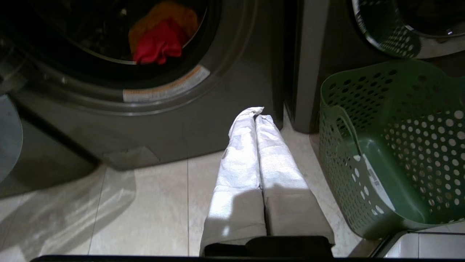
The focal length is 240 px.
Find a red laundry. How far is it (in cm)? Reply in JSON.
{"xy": [160, 43], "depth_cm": 62.2}
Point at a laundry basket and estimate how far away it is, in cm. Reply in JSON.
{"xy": [399, 157], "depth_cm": 71.6}
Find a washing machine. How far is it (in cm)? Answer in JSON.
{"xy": [163, 128], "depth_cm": 70.6}
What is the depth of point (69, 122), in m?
0.635
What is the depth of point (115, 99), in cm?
62.7
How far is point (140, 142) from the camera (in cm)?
74.7
